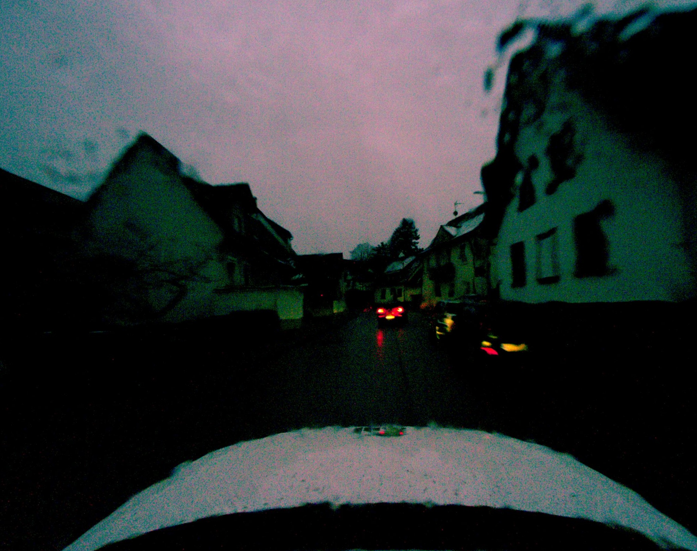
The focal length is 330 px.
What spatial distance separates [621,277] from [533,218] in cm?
478

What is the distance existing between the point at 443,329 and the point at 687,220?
7135 millimetres

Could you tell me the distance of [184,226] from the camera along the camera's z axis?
1713cm

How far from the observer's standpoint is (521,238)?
12347 millimetres

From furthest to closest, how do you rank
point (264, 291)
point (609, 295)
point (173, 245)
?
1. point (173, 245)
2. point (264, 291)
3. point (609, 295)

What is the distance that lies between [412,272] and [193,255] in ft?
133

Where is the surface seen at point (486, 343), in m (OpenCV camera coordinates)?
(3.03, 1.49, 7.05)

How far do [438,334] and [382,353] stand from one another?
3437 millimetres

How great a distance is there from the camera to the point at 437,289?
120 feet

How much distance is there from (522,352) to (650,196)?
3914mm

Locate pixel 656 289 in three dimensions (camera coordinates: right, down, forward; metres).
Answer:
(6.03, 0.27, 6.08)

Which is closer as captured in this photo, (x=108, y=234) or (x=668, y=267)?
(x=668, y=267)

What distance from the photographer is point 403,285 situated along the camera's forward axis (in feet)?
177

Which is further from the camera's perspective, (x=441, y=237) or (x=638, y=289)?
(x=441, y=237)

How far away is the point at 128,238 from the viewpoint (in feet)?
56.6

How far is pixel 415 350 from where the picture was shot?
9524 mm

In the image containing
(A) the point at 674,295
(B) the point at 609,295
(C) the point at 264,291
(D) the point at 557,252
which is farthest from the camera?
(C) the point at 264,291

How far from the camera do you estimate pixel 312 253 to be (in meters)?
31.3

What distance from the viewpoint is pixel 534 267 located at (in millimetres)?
11311

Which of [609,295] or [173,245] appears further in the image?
[173,245]

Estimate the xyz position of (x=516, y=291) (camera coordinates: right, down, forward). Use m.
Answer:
(6.78, 0.67, 12.98)

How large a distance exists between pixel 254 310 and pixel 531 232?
1209cm

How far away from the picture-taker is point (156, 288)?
16977mm
